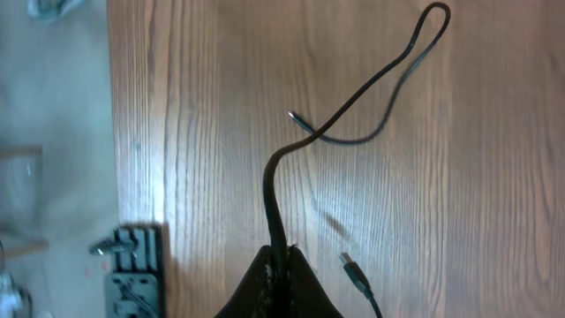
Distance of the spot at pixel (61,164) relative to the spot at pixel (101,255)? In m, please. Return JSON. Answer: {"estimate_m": 0.143}
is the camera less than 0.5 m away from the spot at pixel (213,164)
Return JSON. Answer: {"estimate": true}
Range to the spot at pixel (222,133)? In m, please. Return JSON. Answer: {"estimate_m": 0.369}
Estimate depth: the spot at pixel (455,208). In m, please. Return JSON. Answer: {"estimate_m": 0.359}
